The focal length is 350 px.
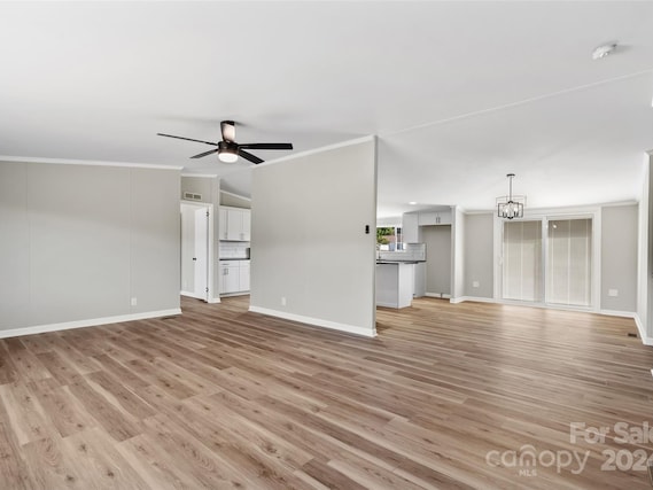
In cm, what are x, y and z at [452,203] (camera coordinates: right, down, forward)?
(300, -98, 837)

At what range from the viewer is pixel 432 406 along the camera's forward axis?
2.72 m

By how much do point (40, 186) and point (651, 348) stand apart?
8.72m

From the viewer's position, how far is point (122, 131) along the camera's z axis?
4.22 metres

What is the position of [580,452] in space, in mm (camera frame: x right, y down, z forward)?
(1532, 1255, 2140)

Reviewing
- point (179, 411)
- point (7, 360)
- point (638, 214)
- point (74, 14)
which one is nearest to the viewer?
point (74, 14)

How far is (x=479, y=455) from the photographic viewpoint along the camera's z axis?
2090mm

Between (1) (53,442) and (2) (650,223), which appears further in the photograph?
(2) (650,223)

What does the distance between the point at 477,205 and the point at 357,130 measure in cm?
515

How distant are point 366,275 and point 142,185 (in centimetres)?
410

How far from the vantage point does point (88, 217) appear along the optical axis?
5.46 meters

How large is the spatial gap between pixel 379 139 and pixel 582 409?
143 inches

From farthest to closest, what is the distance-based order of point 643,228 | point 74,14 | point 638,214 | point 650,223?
1. point 638,214
2. point 643,228
3. point 650,223
4. point 74,14

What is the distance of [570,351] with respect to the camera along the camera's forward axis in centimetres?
434

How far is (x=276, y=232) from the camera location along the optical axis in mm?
6093

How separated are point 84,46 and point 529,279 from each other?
9.00 meters

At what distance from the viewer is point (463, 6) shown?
2080 mm

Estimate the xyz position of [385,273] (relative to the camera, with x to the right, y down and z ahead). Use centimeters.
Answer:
(123, 60, 741)

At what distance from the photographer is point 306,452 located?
210 cm

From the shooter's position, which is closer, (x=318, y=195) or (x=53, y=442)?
(x=53, y=442)

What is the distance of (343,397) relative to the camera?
287 centimetres

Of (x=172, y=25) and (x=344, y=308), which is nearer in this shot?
(x=172, y=25)

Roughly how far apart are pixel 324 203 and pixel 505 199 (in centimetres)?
451
